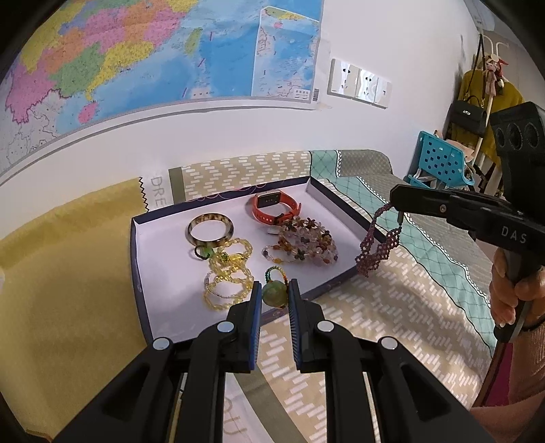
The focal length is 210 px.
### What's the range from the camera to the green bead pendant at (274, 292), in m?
0.122m

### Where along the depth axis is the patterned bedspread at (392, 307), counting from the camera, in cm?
21.1cm

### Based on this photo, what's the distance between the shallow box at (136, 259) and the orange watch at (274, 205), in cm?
21.3cm

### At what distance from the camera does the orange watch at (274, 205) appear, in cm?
32.4cm

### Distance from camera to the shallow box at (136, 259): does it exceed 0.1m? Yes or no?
Yes

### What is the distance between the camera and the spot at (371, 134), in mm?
515mm

